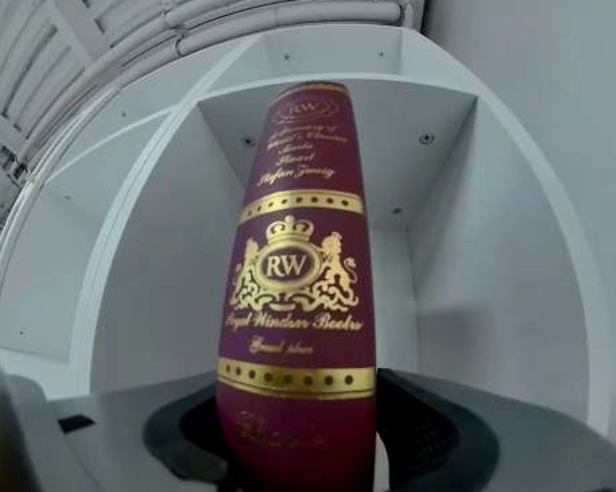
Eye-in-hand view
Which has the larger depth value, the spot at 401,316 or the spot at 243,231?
The spot at 401,316
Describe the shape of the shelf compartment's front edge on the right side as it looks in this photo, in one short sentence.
It looks curved, bowing outward.
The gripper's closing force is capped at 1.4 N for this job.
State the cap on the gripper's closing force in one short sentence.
The closing force is capped at 1.4 N.
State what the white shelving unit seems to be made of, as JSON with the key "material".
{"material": "painted or laminated wood board"}
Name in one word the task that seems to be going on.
Shelving
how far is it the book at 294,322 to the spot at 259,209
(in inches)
1.5 in
